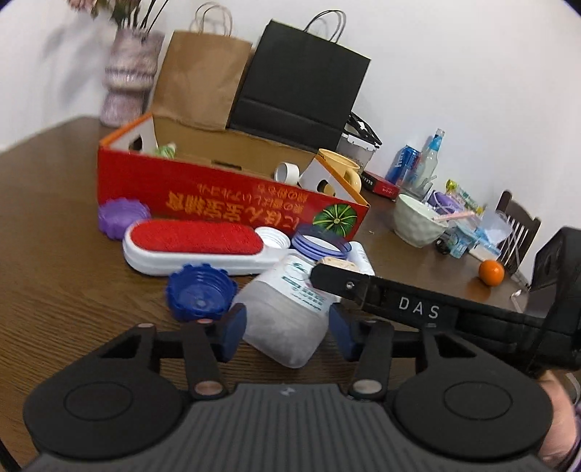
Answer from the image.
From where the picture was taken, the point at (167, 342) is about 0.09 meters away.
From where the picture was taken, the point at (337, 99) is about 0.55 meters away.
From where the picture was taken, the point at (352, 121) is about 0.61 meters away.
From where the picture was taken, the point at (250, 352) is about 0.18 meters away.
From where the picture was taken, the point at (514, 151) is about 0.80 meters away.
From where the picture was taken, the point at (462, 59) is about 0.59 meters away.
